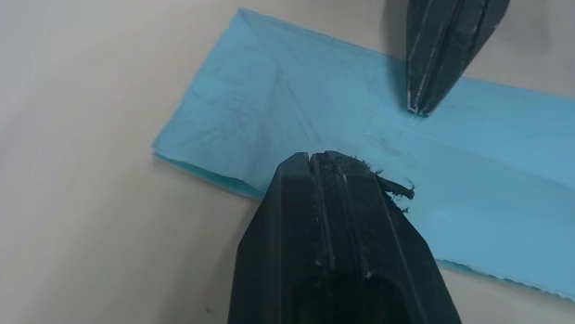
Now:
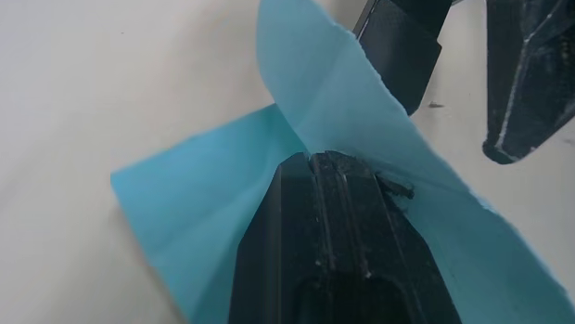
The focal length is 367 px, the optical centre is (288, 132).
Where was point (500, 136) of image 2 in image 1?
moved
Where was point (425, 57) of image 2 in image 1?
moved
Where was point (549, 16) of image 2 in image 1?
moved
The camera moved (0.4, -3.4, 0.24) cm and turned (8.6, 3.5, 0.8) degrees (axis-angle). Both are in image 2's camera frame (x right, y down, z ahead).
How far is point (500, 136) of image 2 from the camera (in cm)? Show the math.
In image 1: it moved, so can't triangulate
Estimated depth ≈ 6.2 cm
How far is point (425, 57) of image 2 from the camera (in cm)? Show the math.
In image 1: it moved, so can't triangulate
Estimated depth ≈ 10.7 cm
